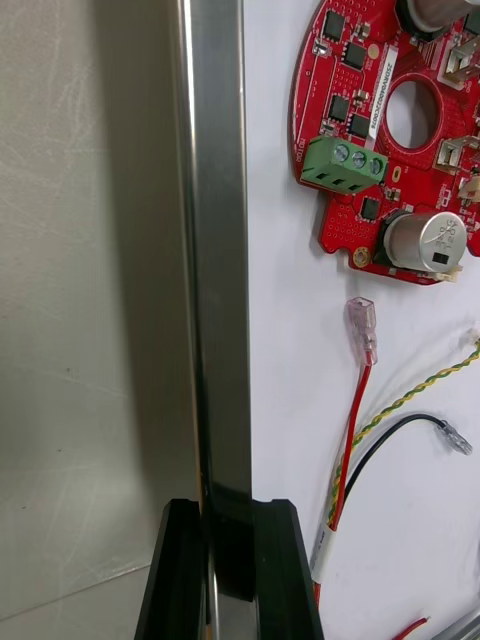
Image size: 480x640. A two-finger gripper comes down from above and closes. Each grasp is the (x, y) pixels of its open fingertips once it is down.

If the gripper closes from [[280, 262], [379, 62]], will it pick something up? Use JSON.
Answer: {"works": true}

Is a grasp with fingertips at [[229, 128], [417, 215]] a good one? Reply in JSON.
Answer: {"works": false, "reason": "blocked"}

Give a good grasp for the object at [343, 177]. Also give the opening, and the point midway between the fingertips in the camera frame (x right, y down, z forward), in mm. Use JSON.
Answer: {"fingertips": [[316, 225], [354, 108]], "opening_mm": 31, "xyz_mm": [28, -40, 104]}

